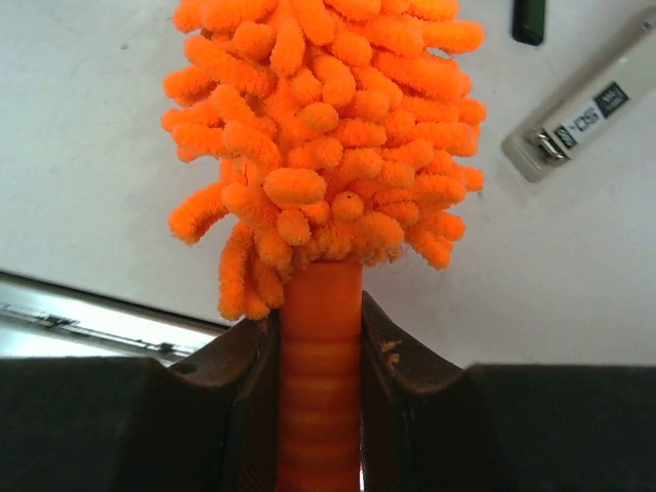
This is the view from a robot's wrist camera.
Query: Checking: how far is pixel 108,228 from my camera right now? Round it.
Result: ~20cm
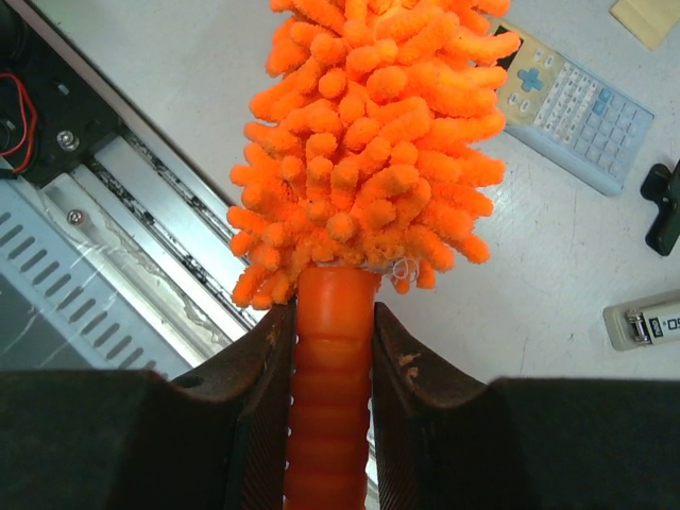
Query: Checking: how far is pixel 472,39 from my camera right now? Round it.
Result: ~12cm
